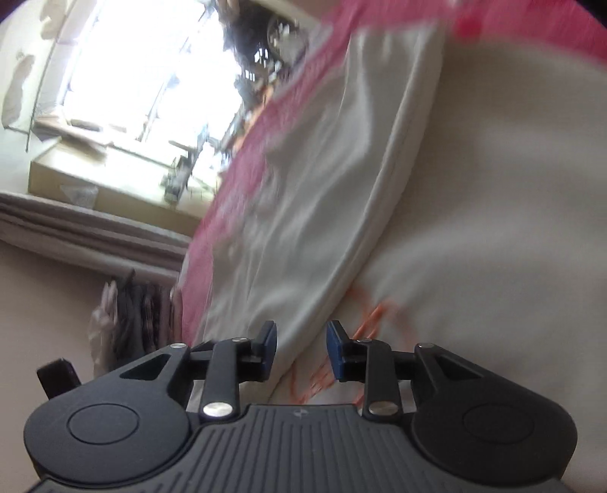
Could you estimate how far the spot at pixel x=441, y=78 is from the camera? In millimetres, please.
I'd say 158 millimetres.
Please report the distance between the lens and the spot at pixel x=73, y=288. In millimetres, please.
It's about 1312 millimetres away.
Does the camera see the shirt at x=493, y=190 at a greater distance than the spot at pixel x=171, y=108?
no
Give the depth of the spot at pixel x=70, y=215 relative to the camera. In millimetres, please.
The spot at pixel x=70, y=215 sits about 1228 millimetres away.
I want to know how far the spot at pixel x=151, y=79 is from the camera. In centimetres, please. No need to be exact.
223 centimetres or so.
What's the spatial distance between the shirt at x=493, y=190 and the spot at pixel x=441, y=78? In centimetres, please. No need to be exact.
I get 11 centimetres.
